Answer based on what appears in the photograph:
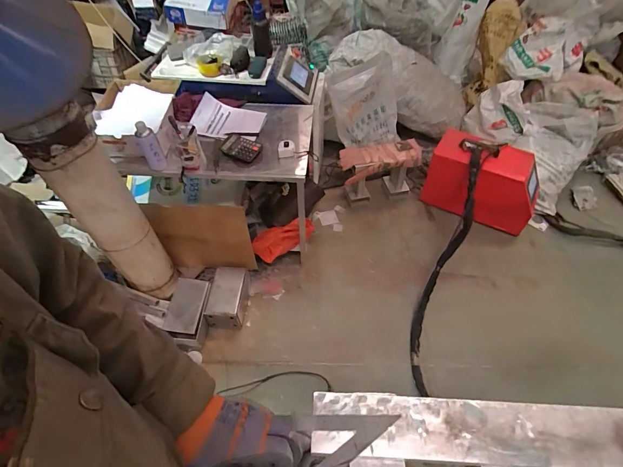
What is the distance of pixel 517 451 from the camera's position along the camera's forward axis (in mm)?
597

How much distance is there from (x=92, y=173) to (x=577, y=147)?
2.257 meters

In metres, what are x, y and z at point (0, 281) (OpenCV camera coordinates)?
(-0.204, 0.031, 0.227)

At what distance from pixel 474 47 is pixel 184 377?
2444mm

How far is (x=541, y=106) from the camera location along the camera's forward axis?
1819 millimetres

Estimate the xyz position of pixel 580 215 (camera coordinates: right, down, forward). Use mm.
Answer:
(1515, -99, 1956)

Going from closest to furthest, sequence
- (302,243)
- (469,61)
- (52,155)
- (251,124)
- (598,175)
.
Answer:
(52,155)
(251,124)
(302,243)
(598,175)
(469,61)

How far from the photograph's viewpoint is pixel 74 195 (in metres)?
1.049

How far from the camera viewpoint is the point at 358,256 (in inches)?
64.55

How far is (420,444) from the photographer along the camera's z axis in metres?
0.598

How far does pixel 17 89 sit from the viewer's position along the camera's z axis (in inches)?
31.74

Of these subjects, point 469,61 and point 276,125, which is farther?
point 469,61

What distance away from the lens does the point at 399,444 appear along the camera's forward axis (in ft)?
1.969

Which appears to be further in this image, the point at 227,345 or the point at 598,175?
the point at 598,175

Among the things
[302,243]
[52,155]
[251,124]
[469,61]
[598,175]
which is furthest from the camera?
[469,61]

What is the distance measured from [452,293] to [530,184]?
2.205ft

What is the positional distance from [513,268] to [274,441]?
159.5cm

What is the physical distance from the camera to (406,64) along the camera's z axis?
1762mm

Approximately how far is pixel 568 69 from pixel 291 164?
1776mm

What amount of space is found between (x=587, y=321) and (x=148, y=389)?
1.677 metres

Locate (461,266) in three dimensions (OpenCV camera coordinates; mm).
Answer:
(742, 162, 1721)

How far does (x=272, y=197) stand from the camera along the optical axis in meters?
1.579
